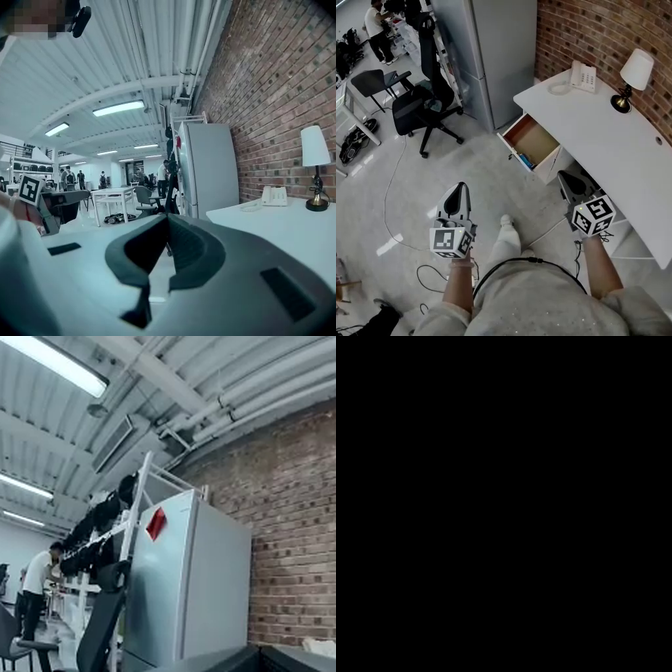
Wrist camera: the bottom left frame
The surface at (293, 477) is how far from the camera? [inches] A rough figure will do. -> ~48in
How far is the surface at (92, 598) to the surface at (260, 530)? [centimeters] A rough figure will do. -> ~172cm
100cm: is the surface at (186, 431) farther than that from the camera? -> yes
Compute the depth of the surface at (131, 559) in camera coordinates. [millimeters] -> ~1296mm
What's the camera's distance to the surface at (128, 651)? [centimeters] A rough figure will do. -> ~99cm
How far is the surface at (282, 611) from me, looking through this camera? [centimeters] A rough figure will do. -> ~92cm
